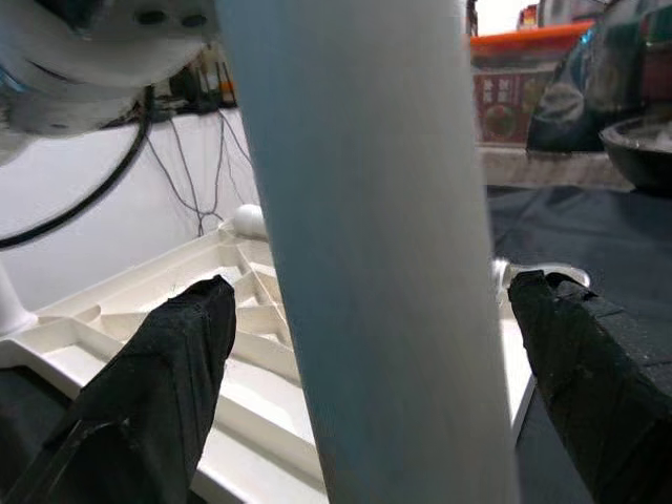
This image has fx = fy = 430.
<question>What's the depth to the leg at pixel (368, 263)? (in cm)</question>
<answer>7.5 cm.</answer>
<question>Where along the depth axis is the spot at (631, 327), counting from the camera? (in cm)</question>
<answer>7.3 cm.</answer>
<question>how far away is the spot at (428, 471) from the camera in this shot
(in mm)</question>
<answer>83 mm.</answer>
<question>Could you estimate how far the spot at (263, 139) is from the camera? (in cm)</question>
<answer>7.7 cm.</answer>
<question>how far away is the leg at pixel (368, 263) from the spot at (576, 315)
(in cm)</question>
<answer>4.1 cm.</answer>
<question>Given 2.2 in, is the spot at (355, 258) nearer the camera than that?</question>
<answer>No.</answer>
